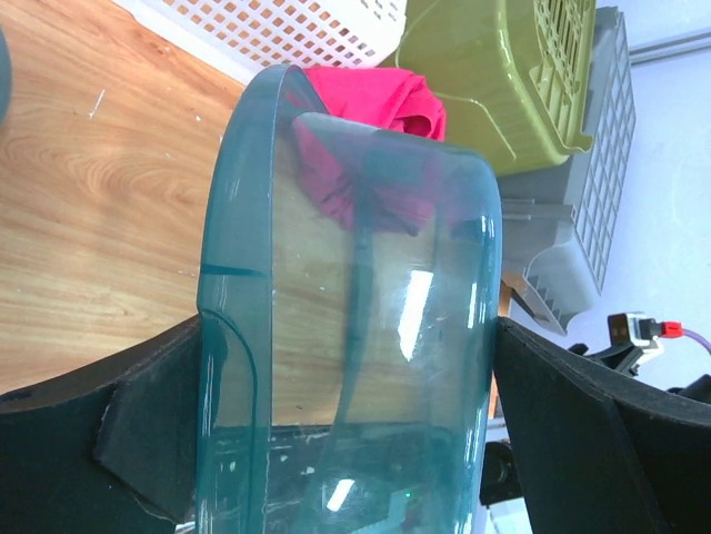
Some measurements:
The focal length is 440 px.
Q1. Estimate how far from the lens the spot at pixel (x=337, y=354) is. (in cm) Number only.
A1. 11.8

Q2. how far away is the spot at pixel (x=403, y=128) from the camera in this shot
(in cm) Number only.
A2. 39.3

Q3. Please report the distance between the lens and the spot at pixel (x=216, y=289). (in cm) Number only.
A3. 11.2

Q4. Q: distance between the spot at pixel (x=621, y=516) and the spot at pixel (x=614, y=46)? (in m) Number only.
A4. 0.742

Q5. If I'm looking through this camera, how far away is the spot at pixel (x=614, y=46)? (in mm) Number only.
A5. 629

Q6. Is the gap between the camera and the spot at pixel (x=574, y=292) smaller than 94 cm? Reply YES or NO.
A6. YES.

